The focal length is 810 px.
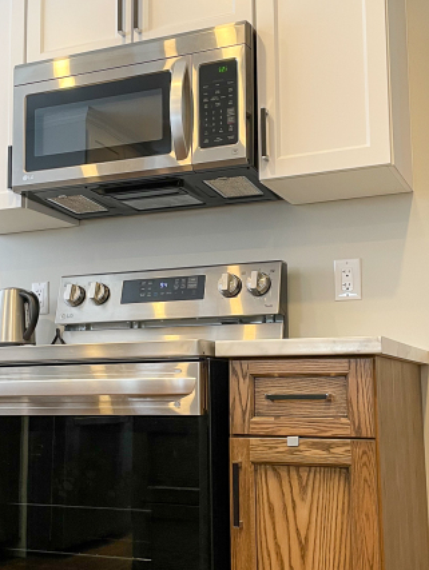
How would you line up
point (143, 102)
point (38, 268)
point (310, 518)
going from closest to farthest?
1. point (310, 518)
2. point (143, 102)
3. point (38, 268)

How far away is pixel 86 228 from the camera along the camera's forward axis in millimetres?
2709

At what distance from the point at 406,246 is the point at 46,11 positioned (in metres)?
1.30

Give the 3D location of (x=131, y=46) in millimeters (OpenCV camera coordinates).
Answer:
(-236, -681, 2300)

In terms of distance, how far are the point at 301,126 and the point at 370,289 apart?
51cm

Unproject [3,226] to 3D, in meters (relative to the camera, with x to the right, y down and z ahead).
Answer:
(-0.72, -0.20, 2.73)

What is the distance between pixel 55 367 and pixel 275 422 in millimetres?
543

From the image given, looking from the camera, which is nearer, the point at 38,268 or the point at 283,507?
the point at 283,507

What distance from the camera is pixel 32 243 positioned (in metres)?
2.79

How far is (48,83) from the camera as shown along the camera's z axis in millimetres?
2387

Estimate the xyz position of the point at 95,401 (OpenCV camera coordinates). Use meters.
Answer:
(-0.27, 0.27, 1.86)

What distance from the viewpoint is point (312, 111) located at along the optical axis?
215 cm

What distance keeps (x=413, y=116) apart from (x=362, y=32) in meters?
0.34

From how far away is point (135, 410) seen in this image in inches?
71.7

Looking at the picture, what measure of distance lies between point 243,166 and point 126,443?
786 millimetres

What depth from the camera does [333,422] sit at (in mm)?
1709

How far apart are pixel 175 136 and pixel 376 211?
2.05ft

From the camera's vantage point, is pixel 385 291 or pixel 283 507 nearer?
pixel 283 507

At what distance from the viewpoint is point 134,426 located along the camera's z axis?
5.99ft

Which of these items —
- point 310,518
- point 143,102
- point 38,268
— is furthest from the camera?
point 38,268

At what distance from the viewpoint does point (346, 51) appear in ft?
7.00

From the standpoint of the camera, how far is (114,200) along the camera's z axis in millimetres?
2477
